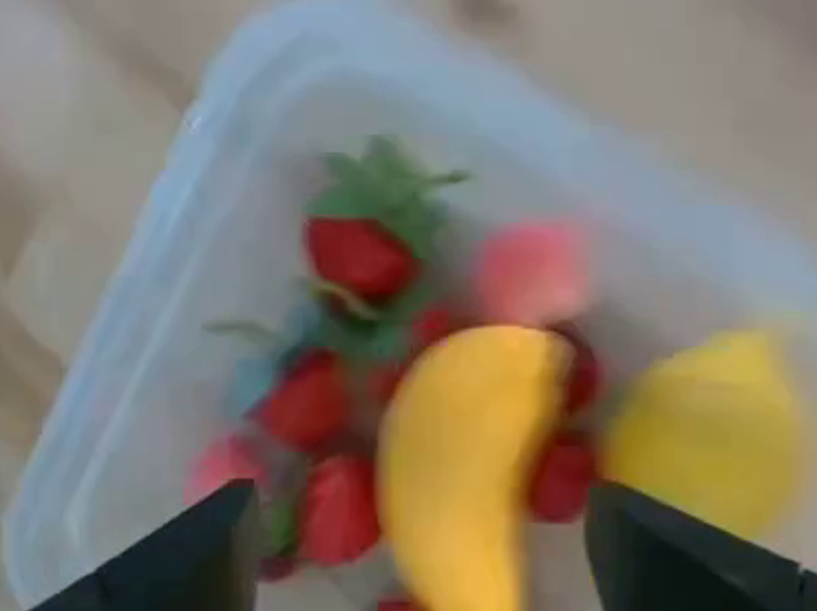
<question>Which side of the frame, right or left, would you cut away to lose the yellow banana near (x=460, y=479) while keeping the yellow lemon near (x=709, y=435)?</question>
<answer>Left</answer>
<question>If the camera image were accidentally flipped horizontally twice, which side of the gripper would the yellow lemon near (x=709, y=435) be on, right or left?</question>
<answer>Right</answer>
